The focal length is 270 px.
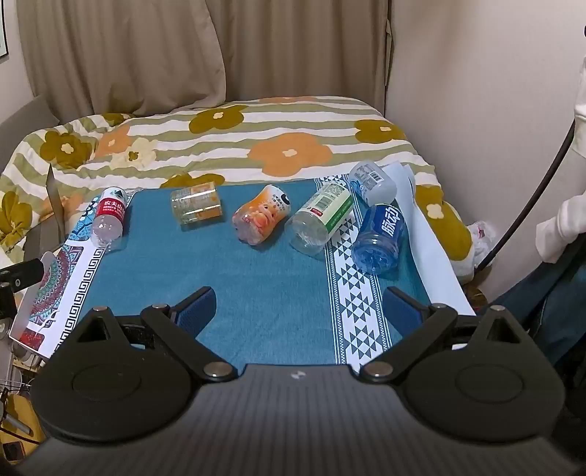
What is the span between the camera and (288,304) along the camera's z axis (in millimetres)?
342

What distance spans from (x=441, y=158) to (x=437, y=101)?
0.22 meters

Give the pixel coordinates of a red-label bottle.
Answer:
(109, 217)

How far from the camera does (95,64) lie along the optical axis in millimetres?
1094

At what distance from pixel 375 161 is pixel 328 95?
769 millimetres

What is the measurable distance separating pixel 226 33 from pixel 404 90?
0.94 m

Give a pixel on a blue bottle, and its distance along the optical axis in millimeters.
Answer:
[381, 240], 337 millimeters

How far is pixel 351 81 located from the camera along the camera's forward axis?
1.33 meters

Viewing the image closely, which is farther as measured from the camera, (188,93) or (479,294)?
(188,93)

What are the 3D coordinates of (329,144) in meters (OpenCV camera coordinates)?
(0.121, -0.307, 0.959)

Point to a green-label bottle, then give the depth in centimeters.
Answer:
[321,219], 37.0 centimeters

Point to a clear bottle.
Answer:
(372, 182)

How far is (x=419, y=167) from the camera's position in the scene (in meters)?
0.78

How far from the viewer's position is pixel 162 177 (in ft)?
2.91

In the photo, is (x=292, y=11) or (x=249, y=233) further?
(x=292, y=11)

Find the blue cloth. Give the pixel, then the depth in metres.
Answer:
[256,286], 0.362 metres

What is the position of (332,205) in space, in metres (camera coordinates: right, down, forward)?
(0.051, -0.032, 0.389)

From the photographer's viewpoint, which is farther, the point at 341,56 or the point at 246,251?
the point at 341,56

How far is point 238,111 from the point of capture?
1162mm

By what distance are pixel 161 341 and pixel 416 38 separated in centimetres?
122.9

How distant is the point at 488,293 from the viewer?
0.74 meters

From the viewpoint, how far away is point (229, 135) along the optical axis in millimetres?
1039

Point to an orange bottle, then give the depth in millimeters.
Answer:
[262,219], 385 millimeters
